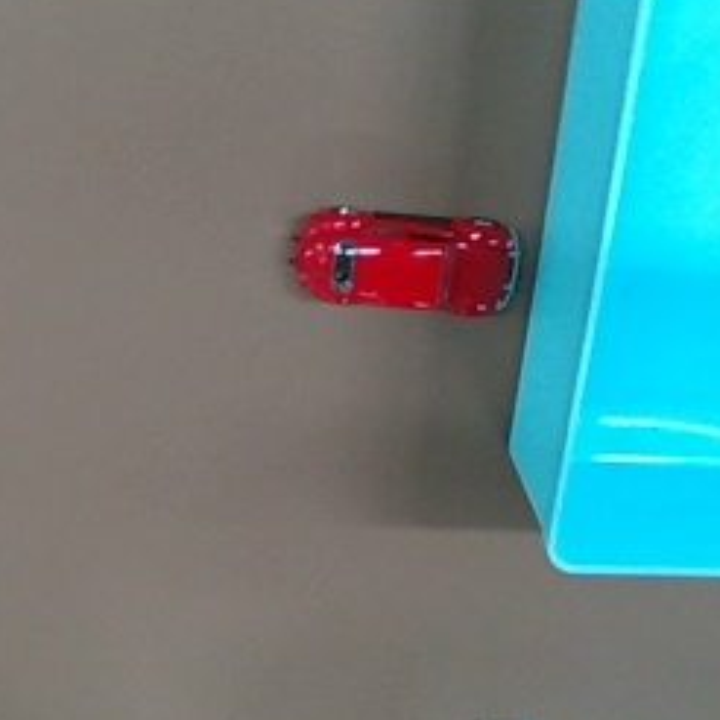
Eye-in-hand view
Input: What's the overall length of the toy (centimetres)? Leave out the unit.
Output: 11
